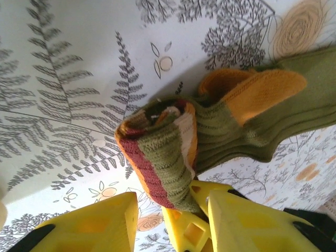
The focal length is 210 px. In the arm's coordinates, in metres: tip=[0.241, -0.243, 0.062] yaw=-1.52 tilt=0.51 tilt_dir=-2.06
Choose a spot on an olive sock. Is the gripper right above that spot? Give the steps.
Olive sock: at (294, 105)
Going straight down, the gripper lands at: (160, 176)
Gap right in the picture ≈ 0.122 m
Gap up in the picture ≈ -0.004 m
Picture right, in the arm's axes = (cos(yaw), sin(yaw)) = (cos(-1.52), sin(-1.52)) = (0.051, -0.999)
Picture up, in the arm's axes = (-sin(yaw), cos(yaw)) = (0.999, 0.051)
Move = gap right · picture right + gap up · picture up = 0.122 · (0.051, -0.999) + (-0.004) · (0.999, 0.051) = (0.002, -0.122) m
New position = tip + move = (0.241, -0.243) + (0.002, -0.122) = (0.243, -0.365) m
Distance to move = √(0.002² + (-0.122)²) = 0.122 m
Lined up (within 0.02 m)? 0.122 ≥ 0.02, so no
